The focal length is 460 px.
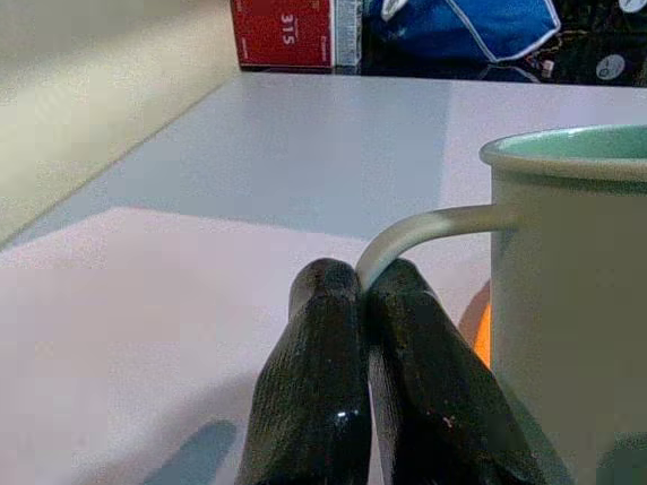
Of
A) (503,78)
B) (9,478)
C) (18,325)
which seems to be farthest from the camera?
(503,78)

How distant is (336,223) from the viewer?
13.06 inches

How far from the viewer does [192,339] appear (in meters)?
0.24

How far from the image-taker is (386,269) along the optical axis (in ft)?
0.30

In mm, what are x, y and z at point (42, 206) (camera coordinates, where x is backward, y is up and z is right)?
(-410, 32, -252)

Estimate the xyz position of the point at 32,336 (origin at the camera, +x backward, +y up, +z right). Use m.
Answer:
(-0.254, -0.052, -0.162)

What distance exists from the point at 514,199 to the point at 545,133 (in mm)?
43

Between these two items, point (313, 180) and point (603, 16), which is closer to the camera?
point (313, 180)

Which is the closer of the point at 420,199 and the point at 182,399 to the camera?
the point at 182,399

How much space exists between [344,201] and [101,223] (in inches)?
7.36

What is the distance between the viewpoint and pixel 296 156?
1.412ft

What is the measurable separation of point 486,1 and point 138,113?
1.663 feet

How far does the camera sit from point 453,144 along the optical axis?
43.5 centimetres

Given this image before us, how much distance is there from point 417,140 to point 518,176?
0.37 m

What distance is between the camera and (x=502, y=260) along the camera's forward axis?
3.99 inches

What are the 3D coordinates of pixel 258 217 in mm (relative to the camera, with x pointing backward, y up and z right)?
(-344, 18, -49)

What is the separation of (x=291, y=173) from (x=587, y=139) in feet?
0.96

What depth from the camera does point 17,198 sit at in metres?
0.39

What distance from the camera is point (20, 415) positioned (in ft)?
0.69

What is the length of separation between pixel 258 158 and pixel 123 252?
0.538 ft

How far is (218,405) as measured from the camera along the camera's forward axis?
210 millimetres

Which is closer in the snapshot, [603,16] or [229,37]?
[229,37]

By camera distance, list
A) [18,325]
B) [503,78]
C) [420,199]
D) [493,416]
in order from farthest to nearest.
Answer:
[503,78]
[420,199]
[18,325]
[493,416]
